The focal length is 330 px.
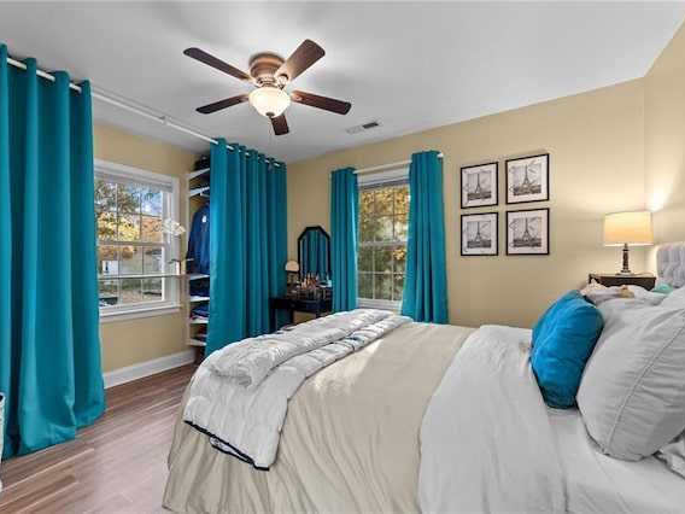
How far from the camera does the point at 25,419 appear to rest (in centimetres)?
196

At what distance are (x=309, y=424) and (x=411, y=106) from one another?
2727mm

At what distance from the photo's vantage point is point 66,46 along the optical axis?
6.58ft

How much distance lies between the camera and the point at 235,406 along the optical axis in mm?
1354

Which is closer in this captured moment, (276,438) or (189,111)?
(276,438)

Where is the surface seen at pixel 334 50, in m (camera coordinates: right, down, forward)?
(-0.06, -1.35, 2.14)

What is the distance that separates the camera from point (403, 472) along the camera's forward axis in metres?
1.04

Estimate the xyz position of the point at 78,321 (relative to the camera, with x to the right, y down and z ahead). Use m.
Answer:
(-2.02, 0.49, 2.41)

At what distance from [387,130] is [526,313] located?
7.30ft

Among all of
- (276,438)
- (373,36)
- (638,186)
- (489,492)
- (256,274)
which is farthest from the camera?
(256,274)

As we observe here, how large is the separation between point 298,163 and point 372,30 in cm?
255

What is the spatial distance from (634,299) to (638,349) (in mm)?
509

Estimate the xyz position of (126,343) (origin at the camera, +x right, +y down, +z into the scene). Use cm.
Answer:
(-215, 85, 314)

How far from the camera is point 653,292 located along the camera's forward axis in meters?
1.73

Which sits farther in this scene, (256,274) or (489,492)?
(256,274)

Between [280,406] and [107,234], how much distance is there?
2866mm

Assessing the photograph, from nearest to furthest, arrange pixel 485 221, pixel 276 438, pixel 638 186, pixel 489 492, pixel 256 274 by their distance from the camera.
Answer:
pixel 489 492 < pixel 276 438 < pixel 638 186 < pixel 485 221 < pixel 256 274

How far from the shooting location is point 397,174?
3.69 m

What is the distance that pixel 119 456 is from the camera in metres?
1.94

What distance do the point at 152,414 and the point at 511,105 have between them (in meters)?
3.97

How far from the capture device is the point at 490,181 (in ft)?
10.5

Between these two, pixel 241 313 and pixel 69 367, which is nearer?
pixel 69 367

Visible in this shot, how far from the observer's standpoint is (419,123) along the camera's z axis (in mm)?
3353
